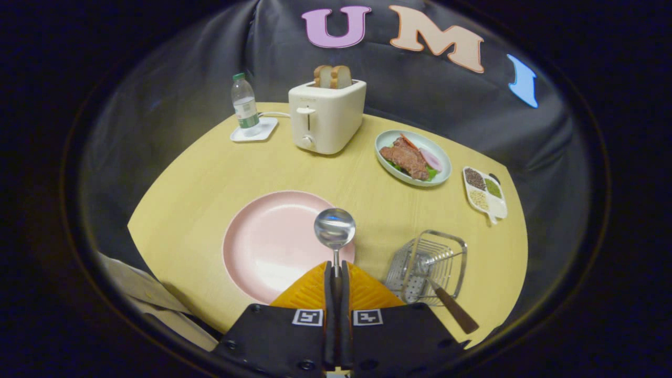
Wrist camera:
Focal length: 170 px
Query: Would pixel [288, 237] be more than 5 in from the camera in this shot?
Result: Yes.
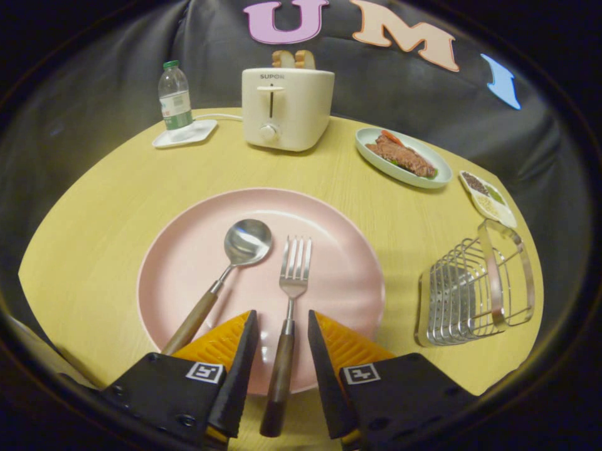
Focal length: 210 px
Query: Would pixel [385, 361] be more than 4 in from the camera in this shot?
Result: No.
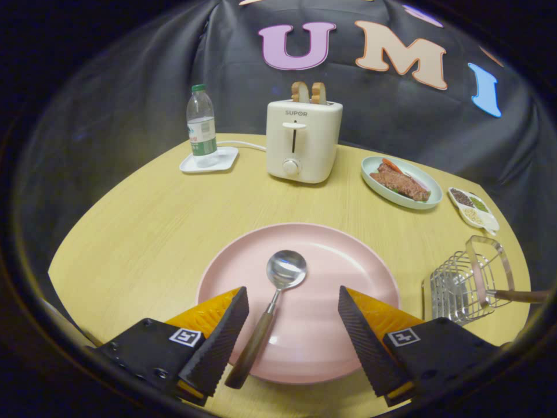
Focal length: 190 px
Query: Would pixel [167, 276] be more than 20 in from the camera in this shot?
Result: No.
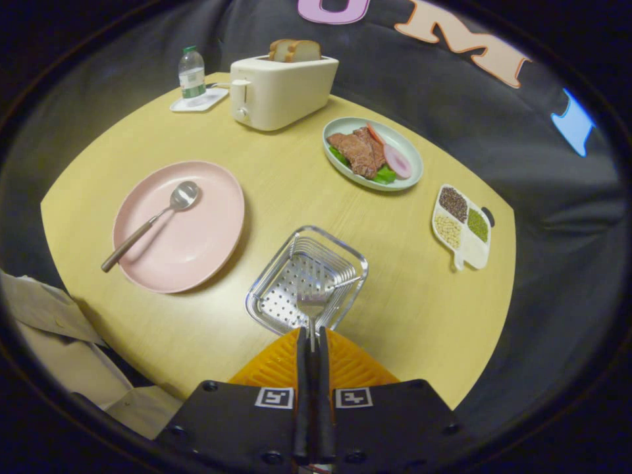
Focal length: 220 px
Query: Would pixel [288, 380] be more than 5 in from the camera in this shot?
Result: No.
